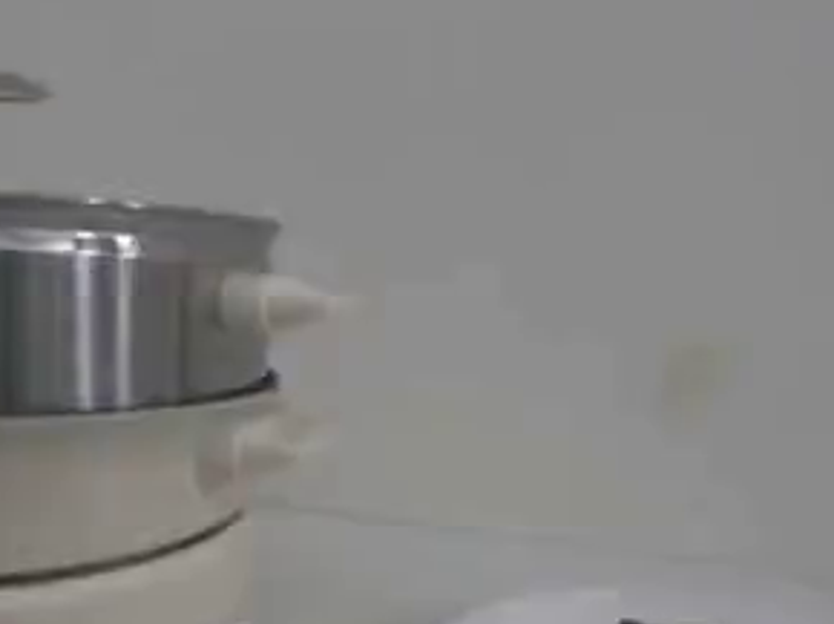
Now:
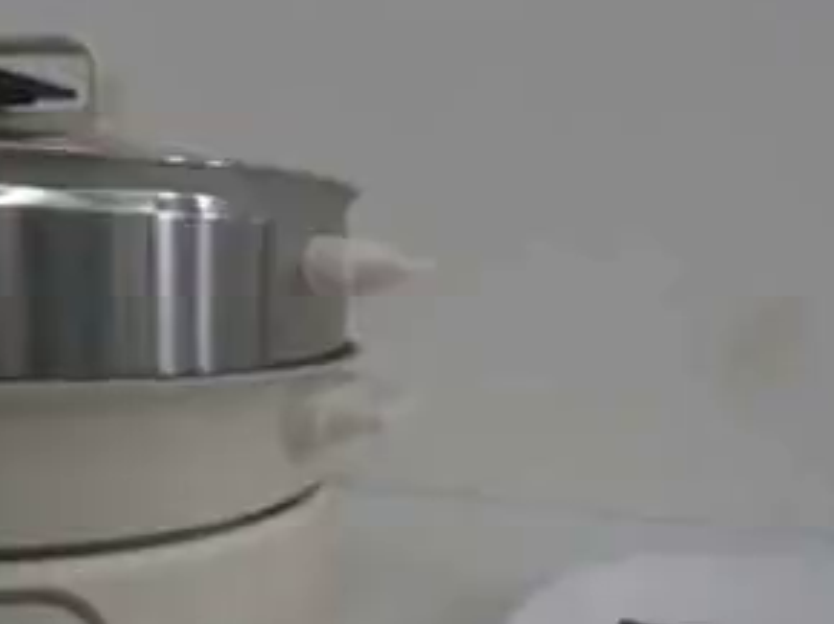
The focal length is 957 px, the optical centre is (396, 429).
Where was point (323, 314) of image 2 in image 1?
[241, 350]
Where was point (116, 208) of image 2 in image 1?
[34, 246]
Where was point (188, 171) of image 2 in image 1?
[108, 211]
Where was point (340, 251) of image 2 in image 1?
[257, 288]
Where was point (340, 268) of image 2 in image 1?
[256, 305]
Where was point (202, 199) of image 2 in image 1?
[120, 239]
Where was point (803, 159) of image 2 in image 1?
[723, 204]
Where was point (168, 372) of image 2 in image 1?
[86, 406]
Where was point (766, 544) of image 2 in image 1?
[683, 575]
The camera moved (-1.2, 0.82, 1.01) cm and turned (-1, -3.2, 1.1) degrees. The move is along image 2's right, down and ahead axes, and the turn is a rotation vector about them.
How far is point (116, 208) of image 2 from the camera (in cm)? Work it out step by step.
Same point in image 1: (34, 246)
Lens distortion: small
Corrected for the turn = (34, 246) rotated by (1, 3.2, -1.1) degrees = (89, 239)
Shift in y = 239 − 208 = 31 px
Pixels from centre = 239 − 429 = -190 px
Depth = (focal length × move down − pixels from centre × move ahead) ÷ shift = (957 × 0.82 − (-190) × 1.01) ÷ 31 = (784.74 − (-191.9)) ÷ 31 = 976.64 ÷ 31 = 31.5 cm
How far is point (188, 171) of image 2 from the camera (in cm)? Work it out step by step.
Same point in image 1: (108, 211)
Lens distortion: small
Corrected for the turn = (108, 211) rotated by (1, 3.2, -1.1) degrees = (160, 202)
Shift in y = 202 − 171 = 31 px
Pixels from centre = 202 − 429 = -227 px
Depth = (focal length × move down − pixels from centre × move ahead) ÷ shift = (957 × 0.82 − (-227) × 1.01) ÷ 31 = (784.74 − (-229.27)) ÷ 31 = 1014.01 ÷ 31 = 32.7 cm
